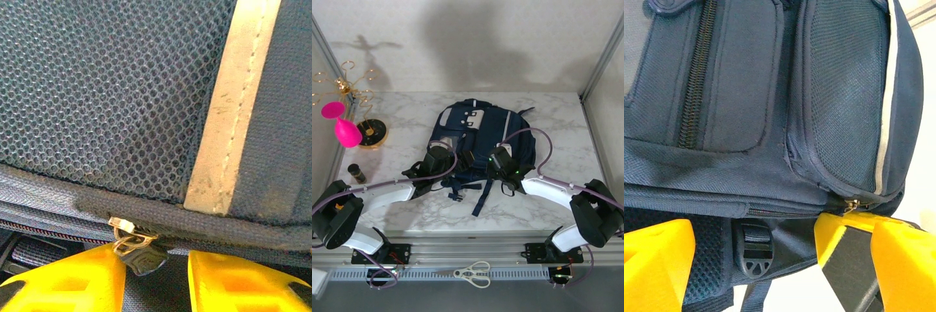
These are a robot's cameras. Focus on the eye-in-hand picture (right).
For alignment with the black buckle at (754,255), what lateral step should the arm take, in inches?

0.7 in to the left

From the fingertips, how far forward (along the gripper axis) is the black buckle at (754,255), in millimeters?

around 47 mm

